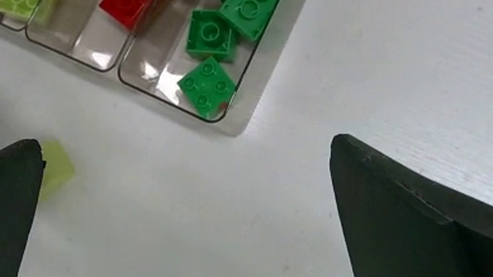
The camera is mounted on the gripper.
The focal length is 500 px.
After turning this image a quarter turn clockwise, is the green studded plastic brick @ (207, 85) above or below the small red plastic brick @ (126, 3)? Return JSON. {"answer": "below"}
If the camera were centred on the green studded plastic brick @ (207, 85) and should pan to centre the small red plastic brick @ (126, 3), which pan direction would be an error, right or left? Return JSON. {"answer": "right"}
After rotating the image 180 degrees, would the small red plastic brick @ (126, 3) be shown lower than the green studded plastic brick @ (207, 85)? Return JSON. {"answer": "yes"}
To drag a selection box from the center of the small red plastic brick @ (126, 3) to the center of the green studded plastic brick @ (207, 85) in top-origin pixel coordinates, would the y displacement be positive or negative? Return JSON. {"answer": "positive"}
